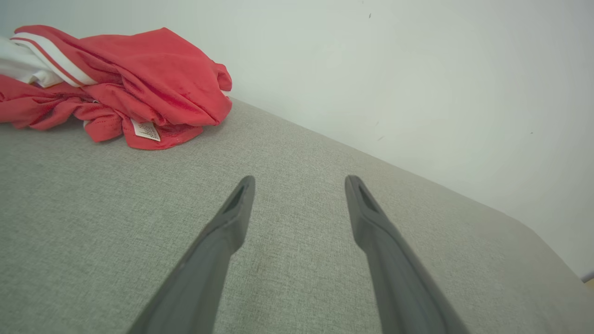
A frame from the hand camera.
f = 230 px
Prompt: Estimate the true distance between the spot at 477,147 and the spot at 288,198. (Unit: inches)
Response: Best guess: 27 in.

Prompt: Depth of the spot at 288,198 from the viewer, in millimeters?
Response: Roughly 265 mm.

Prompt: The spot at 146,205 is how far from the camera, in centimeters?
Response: The depth is 20 cm.

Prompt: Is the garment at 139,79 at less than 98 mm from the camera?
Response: No

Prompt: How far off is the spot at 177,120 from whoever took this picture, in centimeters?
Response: About 25 cm from the camera.

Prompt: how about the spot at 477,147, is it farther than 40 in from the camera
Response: No

